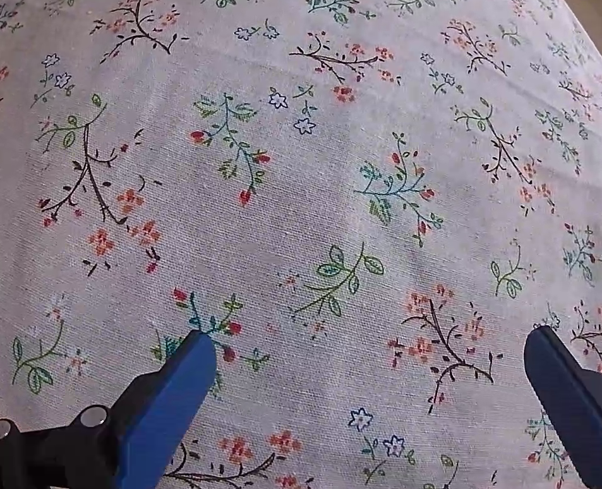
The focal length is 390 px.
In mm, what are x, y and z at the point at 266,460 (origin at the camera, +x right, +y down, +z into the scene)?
(-16, 80, 129)

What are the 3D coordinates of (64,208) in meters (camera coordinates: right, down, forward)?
(-0.098, -0.013, 0.137)

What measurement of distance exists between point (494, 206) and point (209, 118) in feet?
0.487

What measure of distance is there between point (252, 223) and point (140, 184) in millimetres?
50

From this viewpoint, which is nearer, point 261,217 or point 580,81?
point 261,217

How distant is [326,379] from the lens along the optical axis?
143 mm

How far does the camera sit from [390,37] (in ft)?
0.675

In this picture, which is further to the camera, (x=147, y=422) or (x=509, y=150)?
(x=509, y=150)

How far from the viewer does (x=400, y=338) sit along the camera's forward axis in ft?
0.509

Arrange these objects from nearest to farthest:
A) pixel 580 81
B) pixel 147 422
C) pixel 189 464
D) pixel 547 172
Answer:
pixel 147 422
pixel 189 464
pixel 547 172
pixel 580 81

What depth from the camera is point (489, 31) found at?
0.235m

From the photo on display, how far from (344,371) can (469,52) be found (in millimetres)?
216

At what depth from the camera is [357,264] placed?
159 millimetres

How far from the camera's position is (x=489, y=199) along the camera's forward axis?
0.186m

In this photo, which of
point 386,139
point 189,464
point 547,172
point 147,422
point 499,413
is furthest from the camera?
point 547,172

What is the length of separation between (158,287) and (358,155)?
104mm

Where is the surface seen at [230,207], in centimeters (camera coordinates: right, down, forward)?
(-2.9, -1.5, 15.6)

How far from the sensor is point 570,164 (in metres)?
0.212

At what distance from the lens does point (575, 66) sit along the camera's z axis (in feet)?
0.857

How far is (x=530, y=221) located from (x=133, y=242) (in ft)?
0.654

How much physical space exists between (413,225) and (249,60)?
0.114m

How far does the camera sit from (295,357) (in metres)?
0.144
